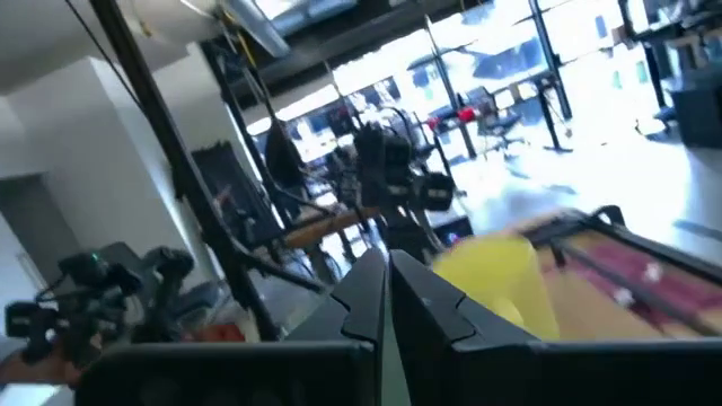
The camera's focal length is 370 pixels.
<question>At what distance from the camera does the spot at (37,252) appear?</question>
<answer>approximately 361.6 cm</answer>
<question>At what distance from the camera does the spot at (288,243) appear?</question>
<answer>approximately 201.2 cm</answer>
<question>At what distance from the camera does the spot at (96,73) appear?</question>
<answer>approximately 367.2 cm</answer>
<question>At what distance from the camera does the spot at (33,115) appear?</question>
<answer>approximately 370.2 cm</answer>
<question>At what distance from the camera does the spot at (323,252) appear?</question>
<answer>approximately 213.3 cm</answer>
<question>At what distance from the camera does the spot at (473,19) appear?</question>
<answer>approximately 425.5 cm</answer>
